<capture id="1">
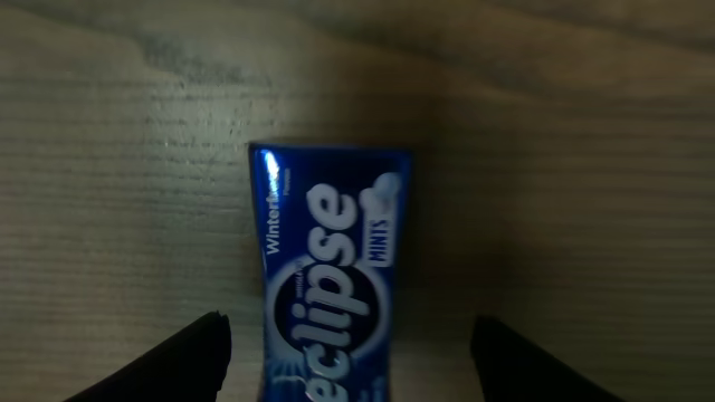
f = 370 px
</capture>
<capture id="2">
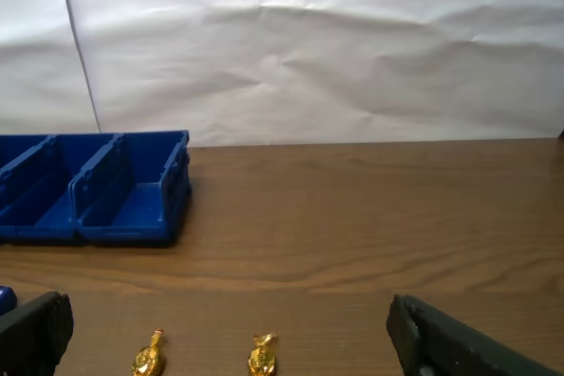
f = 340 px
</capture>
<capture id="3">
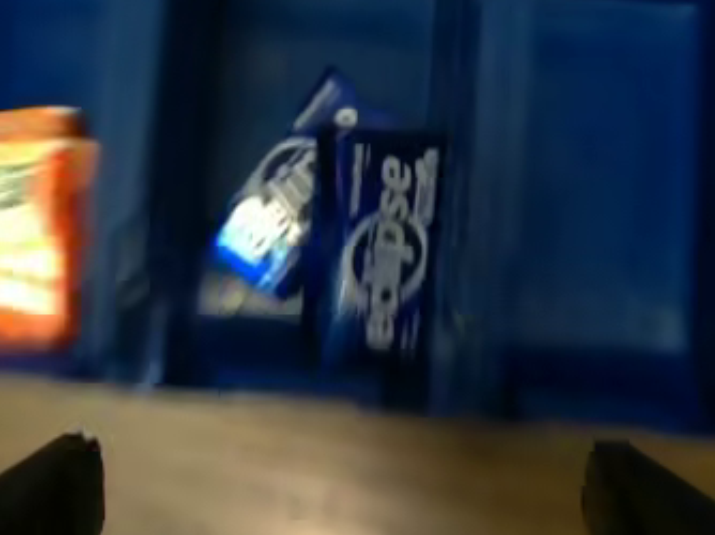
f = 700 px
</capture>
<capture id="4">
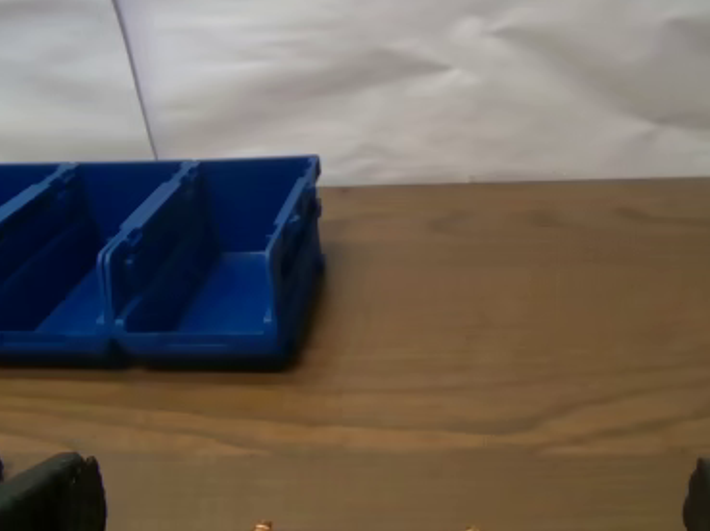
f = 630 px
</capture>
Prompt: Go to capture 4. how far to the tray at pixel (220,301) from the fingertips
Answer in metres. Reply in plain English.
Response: My estimate: 0.373 m.

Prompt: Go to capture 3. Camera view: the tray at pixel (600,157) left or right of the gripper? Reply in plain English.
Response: That's right.

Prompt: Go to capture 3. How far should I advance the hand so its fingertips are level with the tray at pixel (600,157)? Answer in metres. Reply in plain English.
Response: Approx. 0.175 m.

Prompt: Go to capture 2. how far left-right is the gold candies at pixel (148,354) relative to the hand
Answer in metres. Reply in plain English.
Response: Approximately 0.066 m left.

